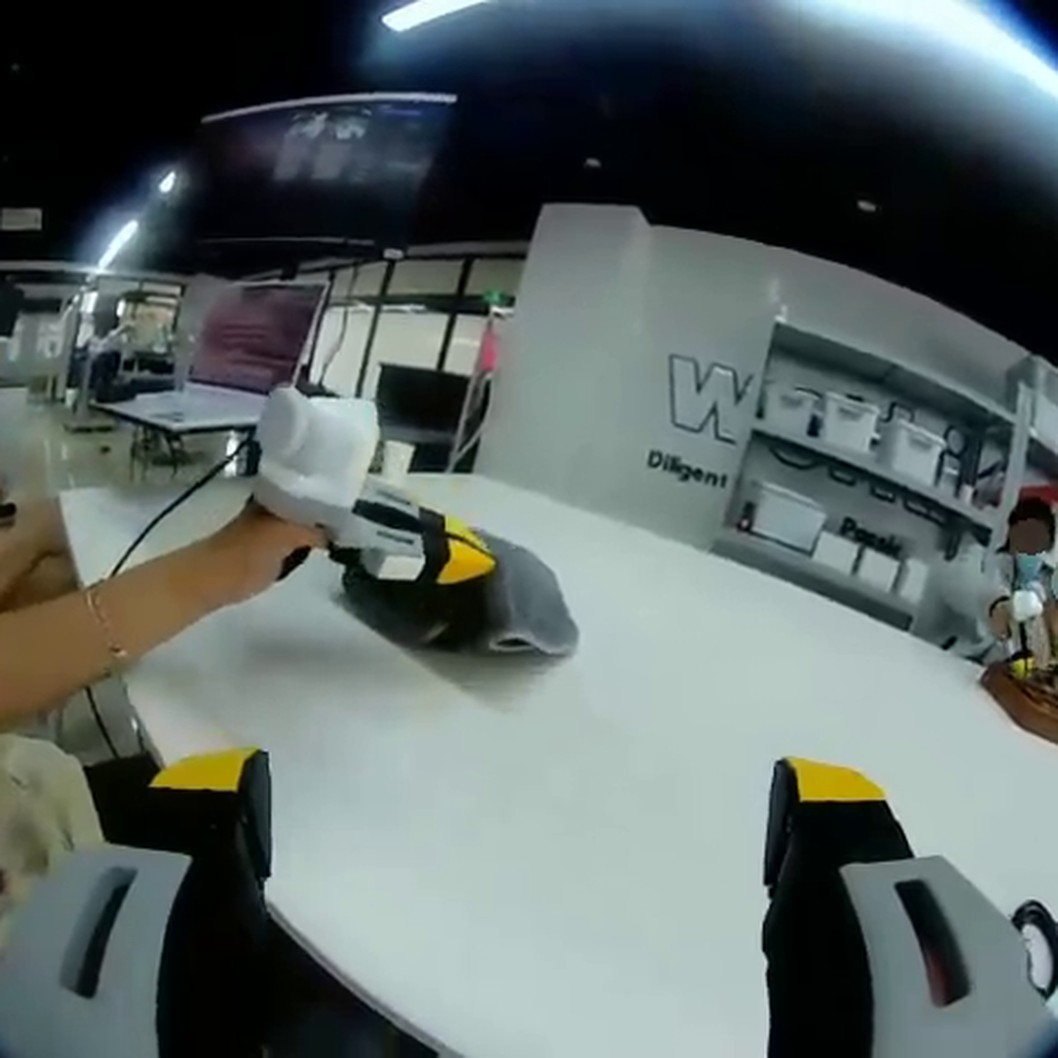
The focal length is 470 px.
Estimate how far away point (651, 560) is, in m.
0.899
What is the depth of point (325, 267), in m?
4.300
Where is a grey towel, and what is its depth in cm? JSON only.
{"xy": [512, 611], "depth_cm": 38.0}
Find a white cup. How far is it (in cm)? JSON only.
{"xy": [395, 450], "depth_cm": 100.8}
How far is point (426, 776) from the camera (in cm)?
25.0
